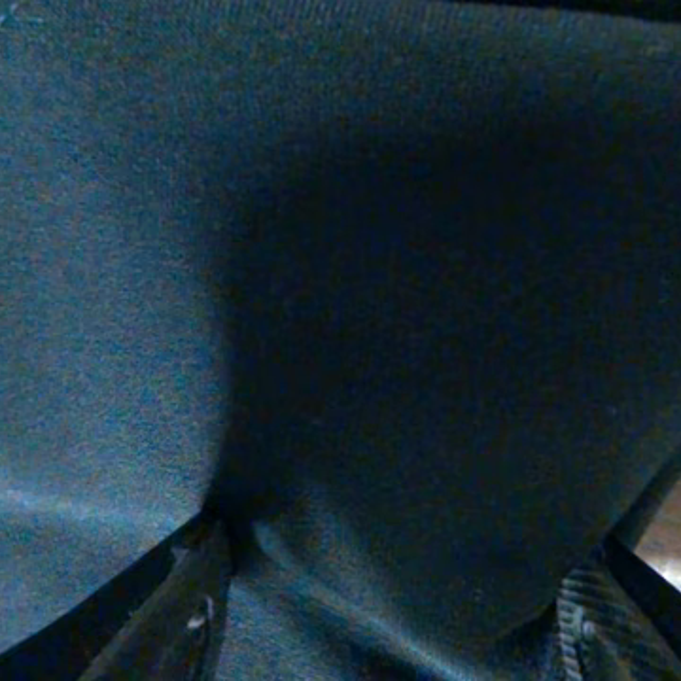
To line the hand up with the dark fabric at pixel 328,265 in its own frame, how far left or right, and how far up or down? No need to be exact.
Left 0.01 m; up 0.05 m.
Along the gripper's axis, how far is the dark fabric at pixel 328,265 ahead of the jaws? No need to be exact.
About 0.01 m.
